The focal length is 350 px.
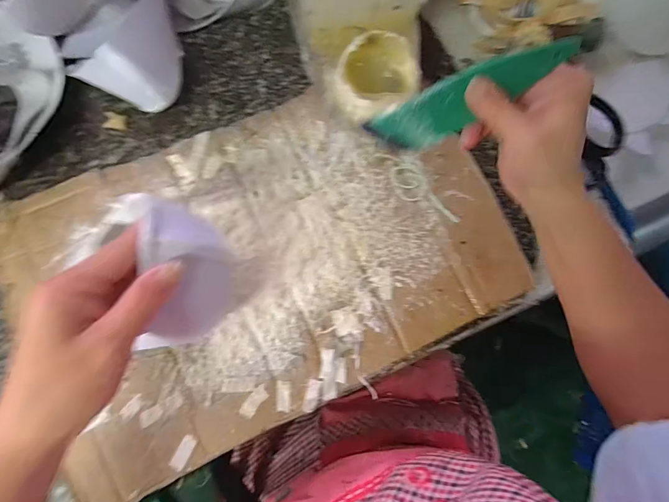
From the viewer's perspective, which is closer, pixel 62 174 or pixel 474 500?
pixel 474 500

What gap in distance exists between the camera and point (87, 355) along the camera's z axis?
0.166 metres

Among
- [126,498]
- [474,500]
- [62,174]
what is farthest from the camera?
[62,174]

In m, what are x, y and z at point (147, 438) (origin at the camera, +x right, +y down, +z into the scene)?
(-0.157, 0.158, 0.294)

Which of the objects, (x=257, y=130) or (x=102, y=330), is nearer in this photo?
(x=102, y=330)

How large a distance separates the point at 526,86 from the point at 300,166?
0.192m

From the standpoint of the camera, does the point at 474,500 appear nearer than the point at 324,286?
Yes

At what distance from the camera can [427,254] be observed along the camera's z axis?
1.071ft

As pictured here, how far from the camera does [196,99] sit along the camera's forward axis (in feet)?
1.145

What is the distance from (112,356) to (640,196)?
0.472 m

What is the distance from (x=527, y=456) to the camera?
997mm

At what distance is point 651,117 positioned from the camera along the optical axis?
0.353 metres

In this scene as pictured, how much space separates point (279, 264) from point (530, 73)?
23.0 centimetres

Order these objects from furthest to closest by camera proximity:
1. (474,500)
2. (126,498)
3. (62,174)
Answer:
(62,174) → (126,498) → (474,500)

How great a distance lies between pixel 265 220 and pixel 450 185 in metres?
0.178

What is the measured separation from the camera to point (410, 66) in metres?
0.311

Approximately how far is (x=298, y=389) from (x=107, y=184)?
25.4 cm

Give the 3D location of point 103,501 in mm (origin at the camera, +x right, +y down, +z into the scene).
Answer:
(-190, 206, 288)

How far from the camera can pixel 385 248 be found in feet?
1.067

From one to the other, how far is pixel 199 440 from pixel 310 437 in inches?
4.73

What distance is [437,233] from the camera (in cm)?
33.0

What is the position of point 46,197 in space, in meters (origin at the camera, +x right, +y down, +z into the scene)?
(-0.265, -0.050, 0.323)

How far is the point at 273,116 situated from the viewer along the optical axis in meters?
0.343
